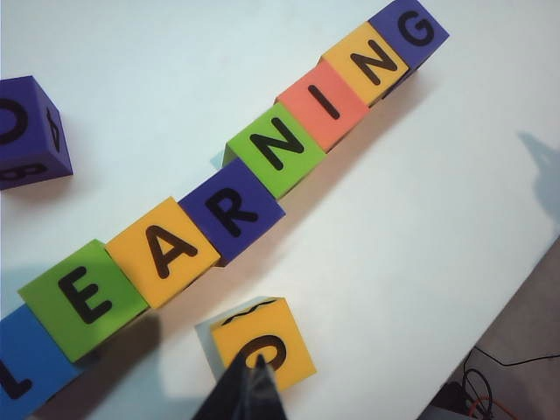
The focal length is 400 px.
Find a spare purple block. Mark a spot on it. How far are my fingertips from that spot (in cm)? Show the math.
Where the fingertips would meet: pixel (248, 370), depth: about 9.5 cm
Spare purple block: pixel (31, 132), depth: about 24.1 cm
Ahead = object depth - fingertip depth = 24.1 - 9.5 = 14.6 cm
Right of the fingertips: about -14.6 cm
Down from the fingertips: about -8.5 cm
Distance = sqrt(ahead^2 + right^2 + down^2) = sqrt(14.6^2 + (-14.6)^2 + (-8.5)^2) = 22.3 cm
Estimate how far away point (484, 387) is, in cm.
130.3
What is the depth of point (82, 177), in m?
0.290
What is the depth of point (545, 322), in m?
1.393
